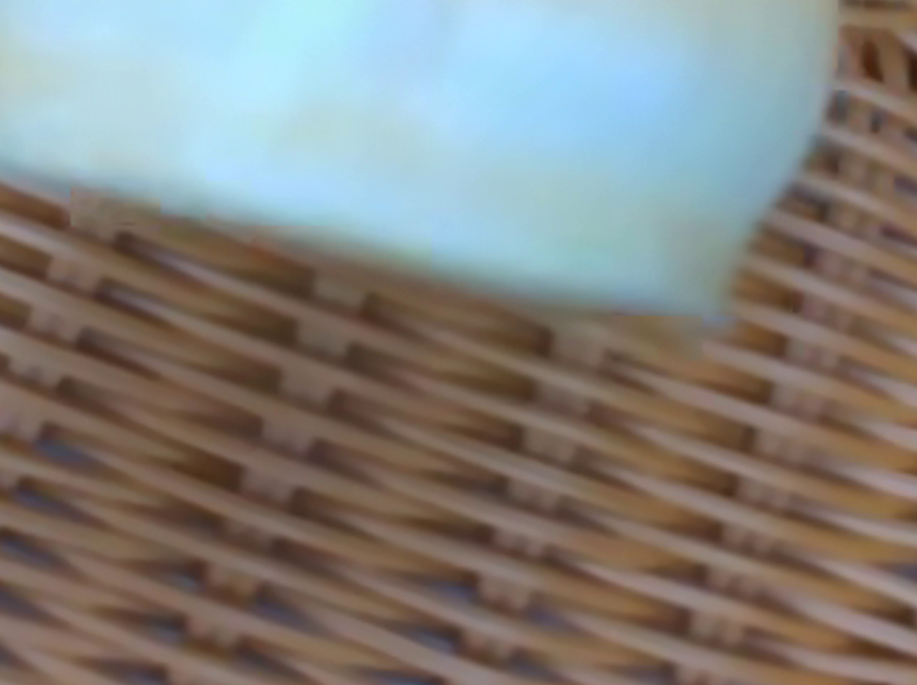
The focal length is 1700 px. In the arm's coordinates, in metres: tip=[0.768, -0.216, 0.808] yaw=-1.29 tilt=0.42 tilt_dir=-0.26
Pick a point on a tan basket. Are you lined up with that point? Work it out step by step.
Tan basket: at (86, 534)
Where the gripper would land: (186, 489)
Gap right in the image ≈ -0.011 m
Gap up in the image ≈ -0.004 m
Image right, in the arm's axes = (cos(yaw), sin(yaw)) = (cos(-1.29), sin(-1.29)) = (0.277, -0.961)
Image up, in the arm's axes = (-sin(yaw), cos(yaw)) = (0.961, 0.277)
Move = gap right × image right + gap up × image up = -0.011 × (0.277, -0.961) + (-0.004) × (0.961, 0.277) = (-0.007, 0.009) m
New position = tip + move = (0.768, -0.216) + (-0.007, 0.009) = (0.761, -0.207) m
Length of the move = √((-0.007)² + 0.009²) = 0.011 m
Lined up (within 0.02 m)? 0.011 < 0.02, so yes
